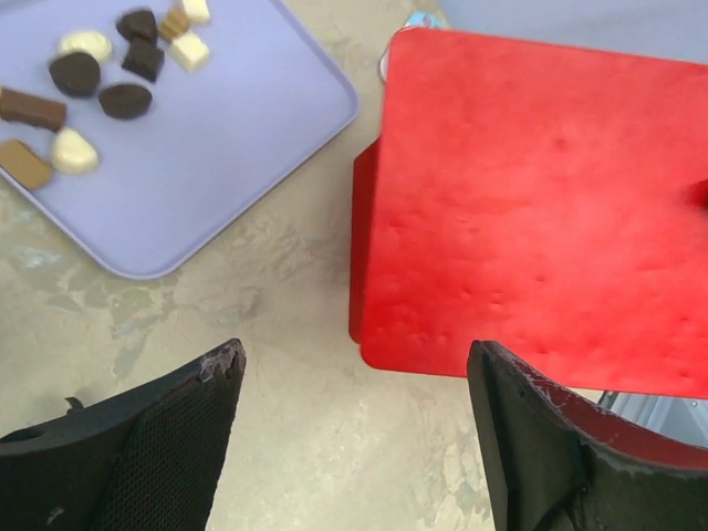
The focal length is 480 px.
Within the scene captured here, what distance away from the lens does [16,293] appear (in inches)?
12.66

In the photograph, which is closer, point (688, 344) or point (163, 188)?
point (688, 344)

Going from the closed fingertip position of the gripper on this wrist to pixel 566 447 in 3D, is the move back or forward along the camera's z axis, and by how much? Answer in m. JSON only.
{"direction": "back", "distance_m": 0.078}

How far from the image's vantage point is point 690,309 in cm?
26.9

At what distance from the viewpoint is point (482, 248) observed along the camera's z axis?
268 millimetres

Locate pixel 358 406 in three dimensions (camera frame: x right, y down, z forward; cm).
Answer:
(0.5, 12.5, 42.1)

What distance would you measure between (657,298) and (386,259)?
164mm

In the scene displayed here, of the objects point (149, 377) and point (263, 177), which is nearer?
point (149, 377)

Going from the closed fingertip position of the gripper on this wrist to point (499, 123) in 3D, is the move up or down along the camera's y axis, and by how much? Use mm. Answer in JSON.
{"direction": "up", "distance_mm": 104}

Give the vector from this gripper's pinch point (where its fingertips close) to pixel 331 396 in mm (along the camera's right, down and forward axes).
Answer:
(-23, 86, 262)

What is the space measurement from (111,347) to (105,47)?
0.757 feet

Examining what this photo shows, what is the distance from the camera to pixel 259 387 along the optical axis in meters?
0.382

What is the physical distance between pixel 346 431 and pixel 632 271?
0.857ft

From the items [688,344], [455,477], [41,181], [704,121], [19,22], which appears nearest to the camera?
[704,121]

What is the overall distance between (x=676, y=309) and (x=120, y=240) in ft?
1.237

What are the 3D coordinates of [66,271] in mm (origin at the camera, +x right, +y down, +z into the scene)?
(-196, 4, 340)

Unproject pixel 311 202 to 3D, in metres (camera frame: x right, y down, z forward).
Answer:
(-0.039, -0.059, 0.454)

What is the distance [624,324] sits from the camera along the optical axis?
27.2cm

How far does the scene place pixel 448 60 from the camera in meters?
0.250

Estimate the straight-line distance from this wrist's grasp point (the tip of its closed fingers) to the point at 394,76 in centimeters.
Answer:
16.5

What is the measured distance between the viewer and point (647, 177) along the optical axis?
25.8 cm

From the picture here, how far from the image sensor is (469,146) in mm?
258

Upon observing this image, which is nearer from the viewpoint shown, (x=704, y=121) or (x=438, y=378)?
(x=704, y=121)

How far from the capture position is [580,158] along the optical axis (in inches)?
10.12

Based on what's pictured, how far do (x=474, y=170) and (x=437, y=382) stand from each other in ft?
0.889

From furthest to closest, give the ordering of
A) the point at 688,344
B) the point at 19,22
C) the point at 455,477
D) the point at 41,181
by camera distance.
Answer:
the point at 455,477 > the point at 19,22 > the point at 41,181 > the point at 688,344

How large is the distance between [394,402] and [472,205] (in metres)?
0.240
